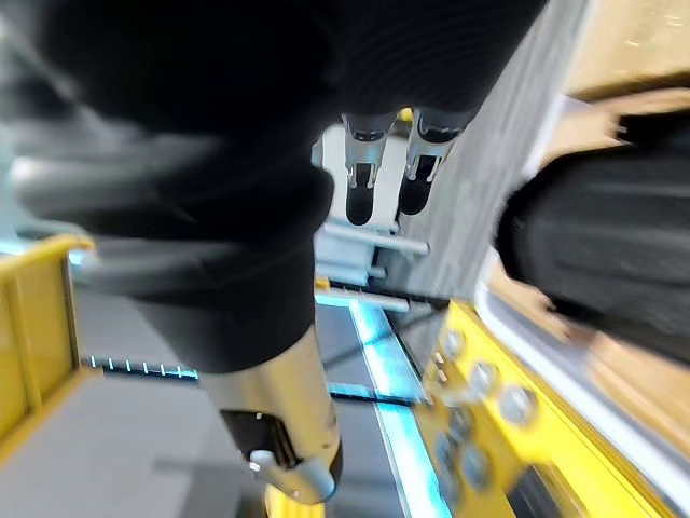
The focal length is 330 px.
What distance is the surface at [538, 459] from the camera at? 54.5 centimetres
What is the distance between the camera and the surface at [504, 434]? 63.1 centimetres
Quick check: how far is the surface at [504, 434] from the surface at [318, 126]? 74.7 centimetres
what is distance of the surface at [458, 448] to the camera 75.5 centimetres
Find the distance between the surface at [526, 27] and the camera. 6.6 centimetres
What's the range from the camera to the surface at [318, 126]? 5.4 centimetres
